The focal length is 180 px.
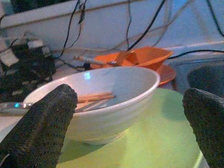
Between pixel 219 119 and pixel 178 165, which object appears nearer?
pixel 219 119

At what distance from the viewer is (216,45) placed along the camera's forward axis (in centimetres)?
50.9

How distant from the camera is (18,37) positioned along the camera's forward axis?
0.66 meters

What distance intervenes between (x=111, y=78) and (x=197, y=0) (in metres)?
0.38

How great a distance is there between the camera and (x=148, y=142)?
0.19 meters

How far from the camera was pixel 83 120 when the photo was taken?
0.15m

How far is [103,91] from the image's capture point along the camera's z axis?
0.28 meters

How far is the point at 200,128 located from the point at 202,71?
41.7 cm

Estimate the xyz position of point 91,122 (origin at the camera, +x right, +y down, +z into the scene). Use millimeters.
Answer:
(-18, 34, 155)

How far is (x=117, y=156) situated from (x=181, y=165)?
6.1 cm

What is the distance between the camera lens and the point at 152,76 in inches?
8.72

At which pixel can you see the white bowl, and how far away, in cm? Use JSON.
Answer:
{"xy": [100, 103], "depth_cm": 25.0}

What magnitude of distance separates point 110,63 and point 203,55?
34.5cm

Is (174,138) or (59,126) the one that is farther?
(174,138)

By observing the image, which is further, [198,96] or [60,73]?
[60,73]

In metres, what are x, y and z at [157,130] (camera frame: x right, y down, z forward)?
(0.053, 0.055, 0.205)

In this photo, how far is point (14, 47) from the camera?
60.7 cm

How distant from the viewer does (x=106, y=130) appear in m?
0.17
